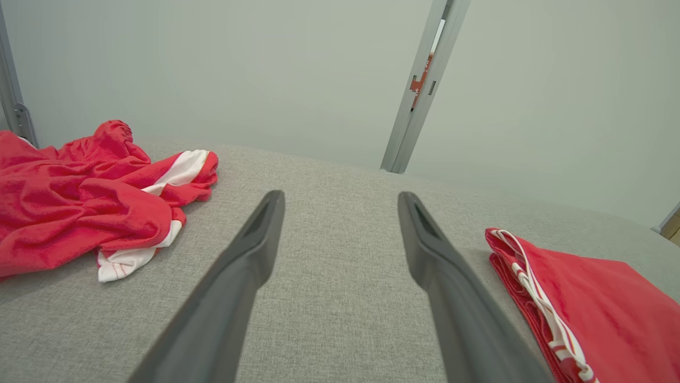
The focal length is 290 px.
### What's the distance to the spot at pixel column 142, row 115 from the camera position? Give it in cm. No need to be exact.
approx. 71 centimetres

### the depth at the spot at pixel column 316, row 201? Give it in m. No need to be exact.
approx. 0.35 metres

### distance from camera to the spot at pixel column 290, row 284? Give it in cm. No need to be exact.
approx. 24 centimetres

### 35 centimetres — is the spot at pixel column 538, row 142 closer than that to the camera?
no

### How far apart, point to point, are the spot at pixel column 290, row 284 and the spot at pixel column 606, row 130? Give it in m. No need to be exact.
approx. 0.98 metres

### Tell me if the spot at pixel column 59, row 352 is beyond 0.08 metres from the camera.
yes

